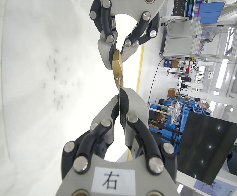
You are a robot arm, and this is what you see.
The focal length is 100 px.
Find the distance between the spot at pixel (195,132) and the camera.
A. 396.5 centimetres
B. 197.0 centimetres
B. 197.0 centimetres
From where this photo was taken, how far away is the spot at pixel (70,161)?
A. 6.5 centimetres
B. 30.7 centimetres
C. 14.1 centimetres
A. 6.5 centimetres
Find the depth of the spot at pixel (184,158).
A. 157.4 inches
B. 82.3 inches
B. 82.3 inches
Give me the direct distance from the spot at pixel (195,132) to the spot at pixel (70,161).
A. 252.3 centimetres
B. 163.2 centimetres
A. 252.3 centimetres
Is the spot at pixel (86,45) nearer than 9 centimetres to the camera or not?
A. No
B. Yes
A. No
